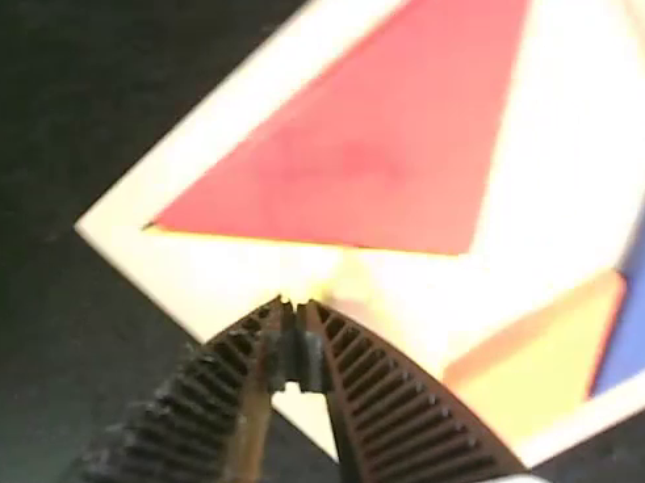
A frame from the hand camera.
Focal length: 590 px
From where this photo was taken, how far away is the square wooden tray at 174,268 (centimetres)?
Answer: Maybe 13.5 cm.
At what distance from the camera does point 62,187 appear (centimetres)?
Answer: It's 12.7 cm away.
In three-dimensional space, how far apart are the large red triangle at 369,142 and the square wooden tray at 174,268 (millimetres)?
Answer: 52 mm
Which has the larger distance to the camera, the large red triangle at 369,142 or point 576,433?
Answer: The farther one is point 576,433.
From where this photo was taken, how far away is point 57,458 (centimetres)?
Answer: It's 16.5 cm away.
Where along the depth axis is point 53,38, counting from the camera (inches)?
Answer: Depth: 4.5 in.
